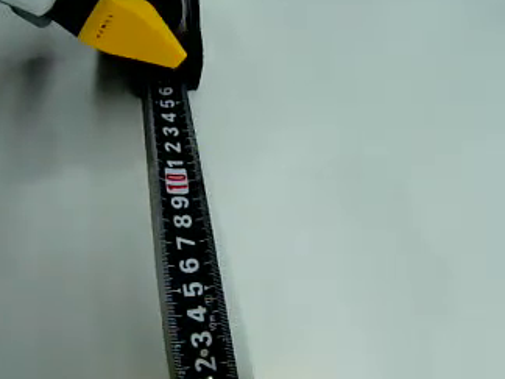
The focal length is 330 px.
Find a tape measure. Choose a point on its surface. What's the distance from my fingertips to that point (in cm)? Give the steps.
Where the fingertips would meet: pixel (225, 377), depth: about 12.5 cm
Tape measure: pixel (197, 320), depth: about 11.4 cm
Ahead = object depth - fingertip depth = 11.4 - 12.5 = -1.1 cm
Right of the fingertips: about -1.0 cm
Down from the fingertips: about -2.9 cm
Straight-line distance = sqrt(ahead^2 + right^2 + down^2) = sqrt((-1.1)^2 + (-1.0)^2 + (-2.9)^2) = 3.3 cm
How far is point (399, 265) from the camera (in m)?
0.142
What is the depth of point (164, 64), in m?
0.139
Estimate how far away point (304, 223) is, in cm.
15.0
